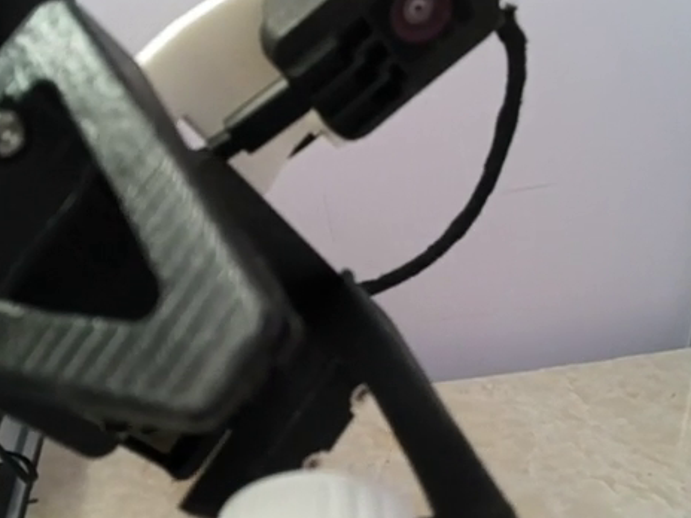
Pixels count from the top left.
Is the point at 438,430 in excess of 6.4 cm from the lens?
Yes
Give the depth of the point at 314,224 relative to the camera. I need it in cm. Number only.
70.9
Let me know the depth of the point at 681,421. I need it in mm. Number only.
650
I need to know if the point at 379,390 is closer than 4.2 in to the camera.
No
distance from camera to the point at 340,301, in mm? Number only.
179
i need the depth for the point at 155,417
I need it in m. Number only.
0.080
